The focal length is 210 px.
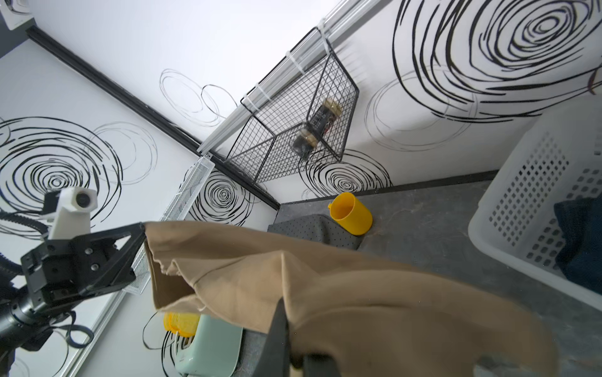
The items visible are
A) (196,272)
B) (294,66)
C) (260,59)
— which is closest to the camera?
(196,272)

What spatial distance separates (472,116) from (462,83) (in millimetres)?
76

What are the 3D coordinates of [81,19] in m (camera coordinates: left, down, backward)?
(0.536, -0.392, -0.525)

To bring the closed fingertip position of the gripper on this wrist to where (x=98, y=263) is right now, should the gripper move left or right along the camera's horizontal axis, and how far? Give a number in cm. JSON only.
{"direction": "left", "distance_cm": 25.4}

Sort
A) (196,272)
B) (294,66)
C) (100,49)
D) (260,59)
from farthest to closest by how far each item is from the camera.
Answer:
(100,49) → (260,59) → (294,66) → (196,272)

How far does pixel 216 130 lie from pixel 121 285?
484 mm

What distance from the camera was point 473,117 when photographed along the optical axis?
39.7cm

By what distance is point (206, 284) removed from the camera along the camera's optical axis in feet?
0.561

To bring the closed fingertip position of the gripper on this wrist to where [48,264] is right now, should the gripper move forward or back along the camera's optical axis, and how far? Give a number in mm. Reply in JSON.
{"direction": "forward", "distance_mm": 152}

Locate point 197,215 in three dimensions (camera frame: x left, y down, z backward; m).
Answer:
(0.396, 0.103, -0.852)

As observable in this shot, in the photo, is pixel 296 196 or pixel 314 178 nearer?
pixel 314 178

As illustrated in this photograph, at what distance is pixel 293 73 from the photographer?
1.331 feet

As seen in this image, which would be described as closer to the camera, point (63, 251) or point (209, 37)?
point (63, 251)

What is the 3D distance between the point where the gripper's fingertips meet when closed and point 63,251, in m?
0.325

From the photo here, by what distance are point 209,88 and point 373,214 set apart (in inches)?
22.12

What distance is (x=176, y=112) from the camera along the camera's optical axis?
2.333ft

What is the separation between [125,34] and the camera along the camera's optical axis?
1.703 ft

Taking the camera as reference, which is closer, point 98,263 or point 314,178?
point 98,263

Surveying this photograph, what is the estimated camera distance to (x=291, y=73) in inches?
15.87

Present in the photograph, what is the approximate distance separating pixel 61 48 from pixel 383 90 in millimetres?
906

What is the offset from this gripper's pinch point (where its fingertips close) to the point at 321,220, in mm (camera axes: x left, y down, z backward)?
(-90, 56, -650)

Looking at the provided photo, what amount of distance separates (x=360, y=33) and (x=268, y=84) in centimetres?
19.1

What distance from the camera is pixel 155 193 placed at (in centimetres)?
75.4

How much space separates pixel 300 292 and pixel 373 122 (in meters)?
0.468

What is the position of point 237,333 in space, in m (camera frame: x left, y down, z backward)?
(0.197, 0.458, -0.716)

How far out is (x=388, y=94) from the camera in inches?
16.54

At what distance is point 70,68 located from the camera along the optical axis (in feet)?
2.076
